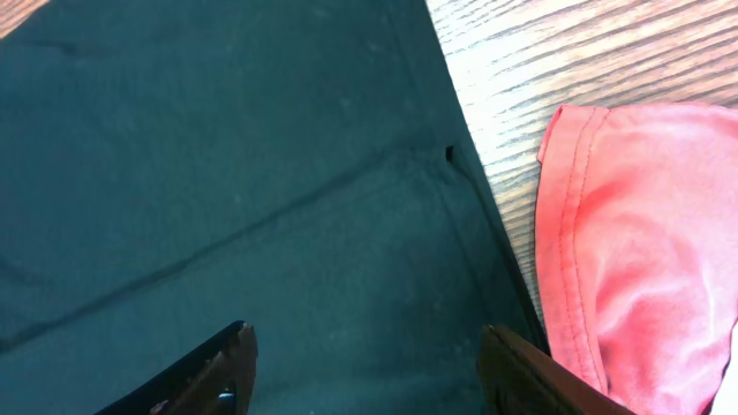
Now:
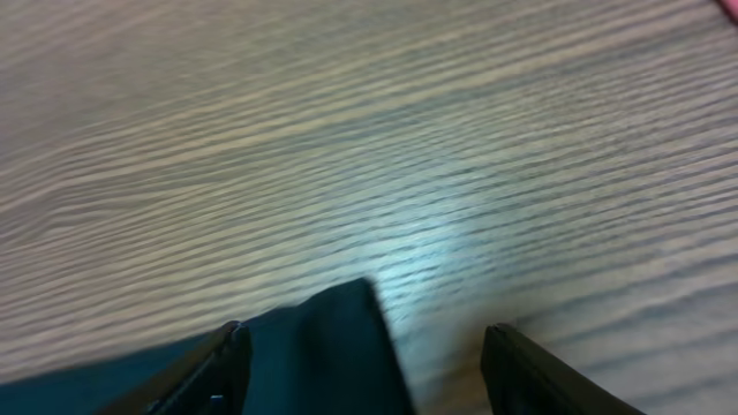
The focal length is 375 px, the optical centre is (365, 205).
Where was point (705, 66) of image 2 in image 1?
out of view
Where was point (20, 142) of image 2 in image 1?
out of view
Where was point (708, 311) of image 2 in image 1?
out of view
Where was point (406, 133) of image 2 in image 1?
out of view
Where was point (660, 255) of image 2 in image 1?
out of view
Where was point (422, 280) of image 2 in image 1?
out of view
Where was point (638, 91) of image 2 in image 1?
out of view
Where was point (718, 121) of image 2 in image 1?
out of view
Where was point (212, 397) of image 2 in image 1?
on the gripper
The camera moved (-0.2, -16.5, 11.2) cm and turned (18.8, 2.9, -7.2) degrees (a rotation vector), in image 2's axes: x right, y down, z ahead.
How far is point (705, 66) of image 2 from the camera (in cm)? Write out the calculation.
In image 1: out of view, so can't triangulate
Estimated depth ≈ 13.7 cm
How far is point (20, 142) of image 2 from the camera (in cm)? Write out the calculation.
In image 1: out of view, so can't triangulate
Estimated depth ≈ 19.6 cm
